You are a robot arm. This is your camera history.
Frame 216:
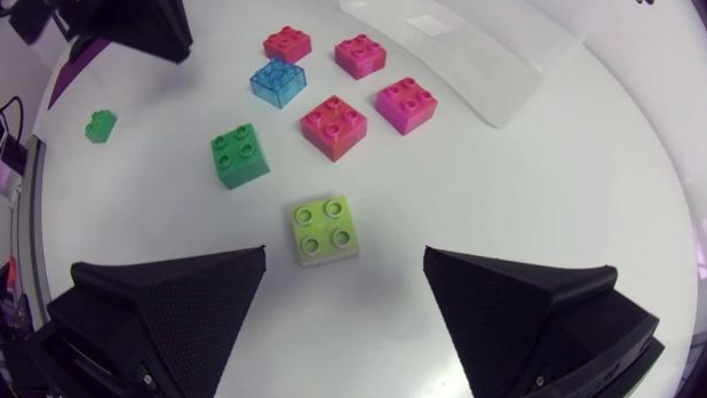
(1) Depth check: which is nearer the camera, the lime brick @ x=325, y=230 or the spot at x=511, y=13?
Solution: the lime brick @ x=325, y=230
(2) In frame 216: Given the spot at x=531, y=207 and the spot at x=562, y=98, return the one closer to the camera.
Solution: the spot at x=531, y=207
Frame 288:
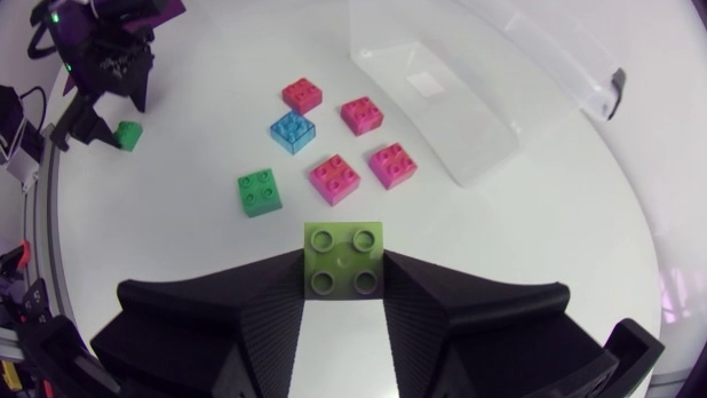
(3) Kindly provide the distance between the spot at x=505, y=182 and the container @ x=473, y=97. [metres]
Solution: 0.129m
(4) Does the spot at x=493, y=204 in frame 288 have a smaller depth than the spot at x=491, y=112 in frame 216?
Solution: no
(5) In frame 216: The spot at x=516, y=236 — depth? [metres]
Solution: 0.155m
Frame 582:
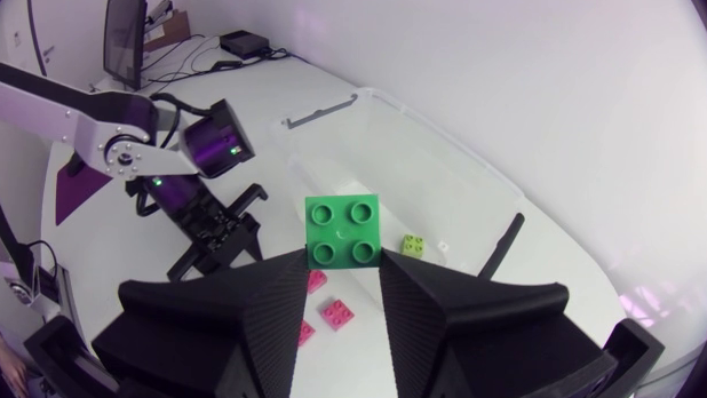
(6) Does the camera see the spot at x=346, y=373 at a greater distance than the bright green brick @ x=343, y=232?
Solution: yes
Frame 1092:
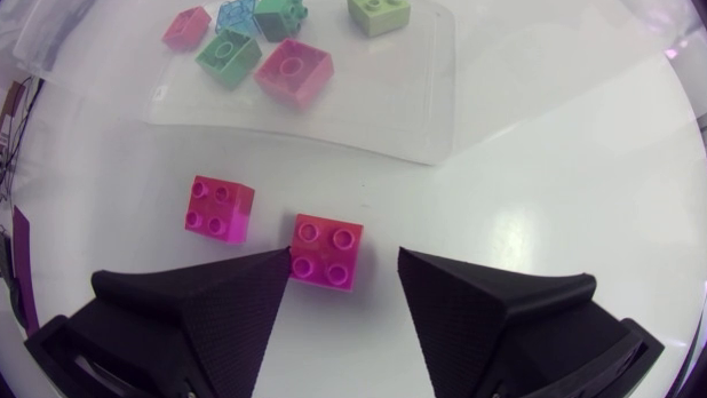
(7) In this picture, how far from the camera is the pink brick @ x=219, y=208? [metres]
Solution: 0.122m
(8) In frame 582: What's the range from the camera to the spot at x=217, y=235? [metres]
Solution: 0.221m
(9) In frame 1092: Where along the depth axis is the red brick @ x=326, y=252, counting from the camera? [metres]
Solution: 0.116m
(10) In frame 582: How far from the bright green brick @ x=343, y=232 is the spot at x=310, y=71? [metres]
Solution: 0.786m
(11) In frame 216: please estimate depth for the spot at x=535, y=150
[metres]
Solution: 0.182m
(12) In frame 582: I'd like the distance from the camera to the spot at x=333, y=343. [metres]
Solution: 0.307m
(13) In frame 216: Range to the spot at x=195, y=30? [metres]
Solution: 0.240m
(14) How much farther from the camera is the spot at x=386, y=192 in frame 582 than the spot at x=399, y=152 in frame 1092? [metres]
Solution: 0.303m
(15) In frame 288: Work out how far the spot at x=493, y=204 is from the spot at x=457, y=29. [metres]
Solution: 0.364m
